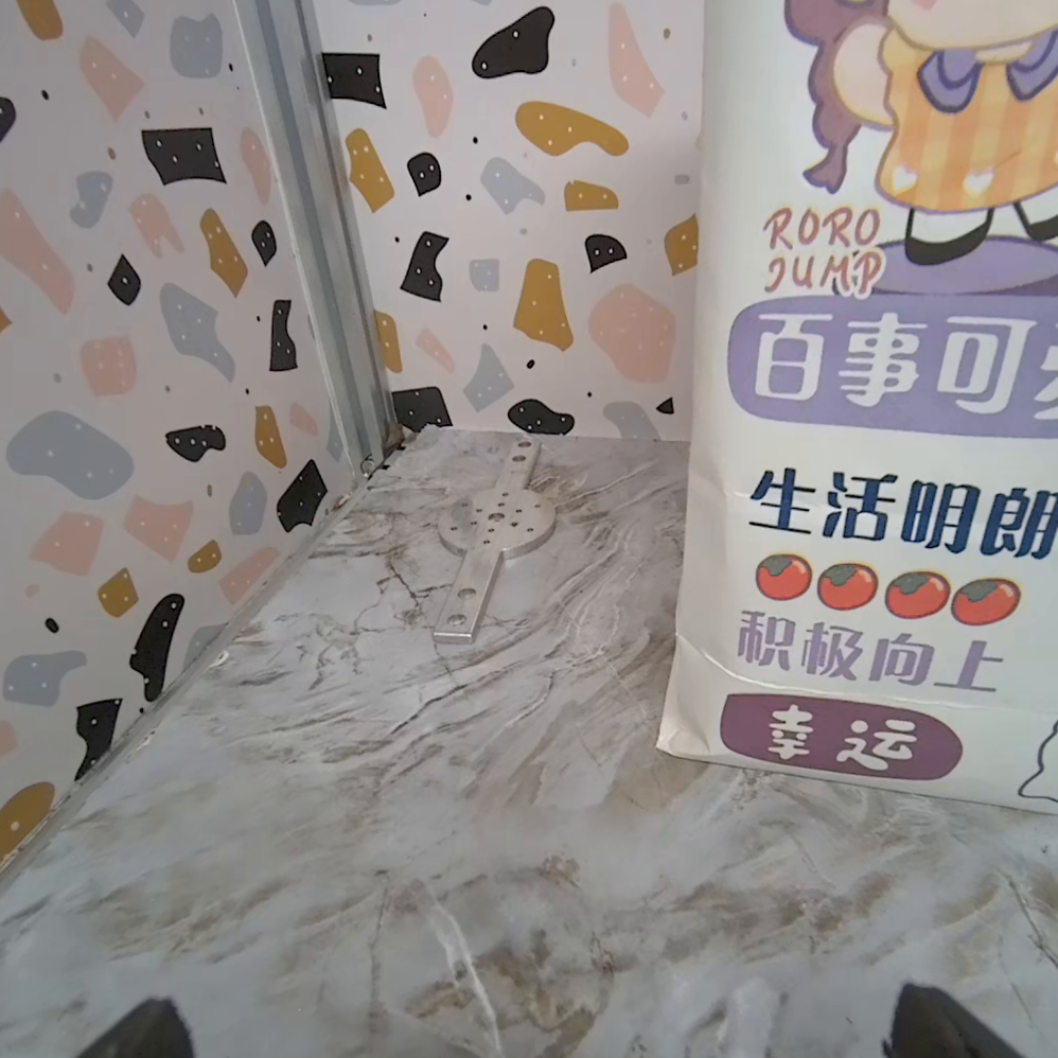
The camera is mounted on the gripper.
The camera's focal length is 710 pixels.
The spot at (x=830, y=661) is 55 millimetres above the table.
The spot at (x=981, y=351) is 142 millimetres above the table.
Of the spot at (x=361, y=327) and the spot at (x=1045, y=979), the spot at (x=1045, y=979) is lower.
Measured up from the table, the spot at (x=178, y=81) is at 202 millimetres.
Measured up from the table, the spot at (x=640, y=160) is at 145 millimetres.
